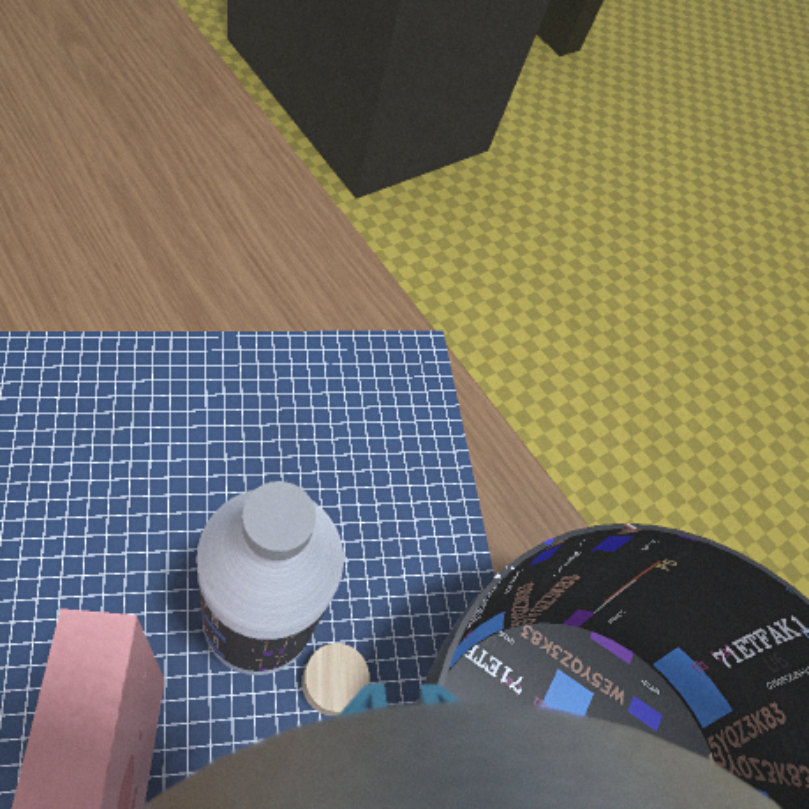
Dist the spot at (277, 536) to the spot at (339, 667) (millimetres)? 169
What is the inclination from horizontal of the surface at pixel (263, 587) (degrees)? 59
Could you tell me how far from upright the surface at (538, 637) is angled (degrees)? 90
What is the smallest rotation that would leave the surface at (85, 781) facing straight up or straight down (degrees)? 0
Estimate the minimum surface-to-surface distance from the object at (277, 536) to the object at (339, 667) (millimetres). 7
